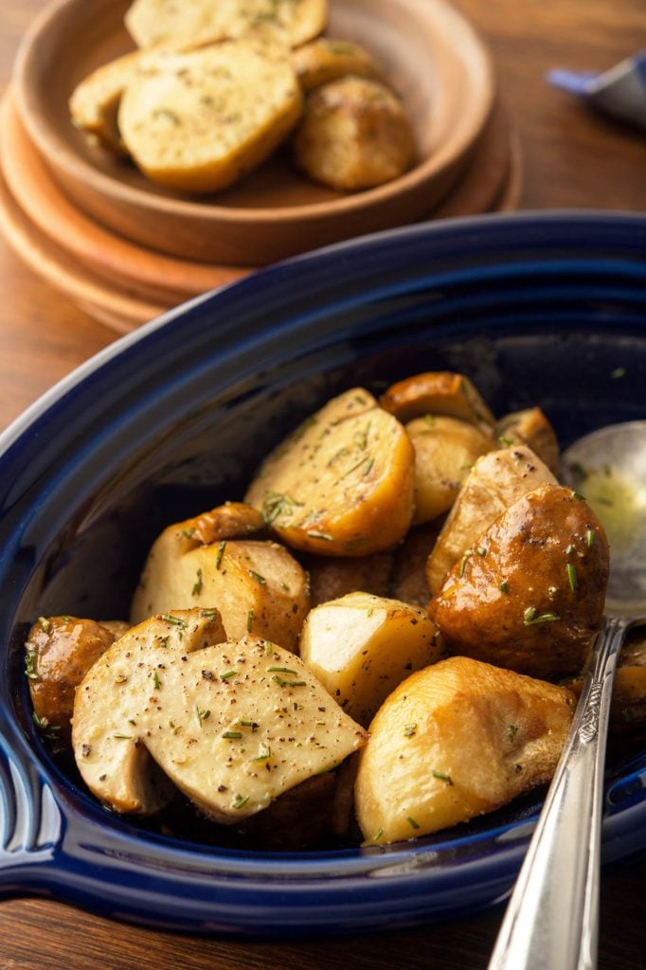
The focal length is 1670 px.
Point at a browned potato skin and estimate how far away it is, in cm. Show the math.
Pixel: (456, 748)
Opposite edges: (357, 804), (565, 688)
Size in the image = sqrt((565 - 357)^2 + (804 - 688)^2) = 238 px
Real size ≈ 5.0 cm
Depth = focal length * real size / size in the image = 1670 * 5.0 / 238 = 35.1 cm
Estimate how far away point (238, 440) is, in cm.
43.9
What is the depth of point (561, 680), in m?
0.383
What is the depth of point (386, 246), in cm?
45.0
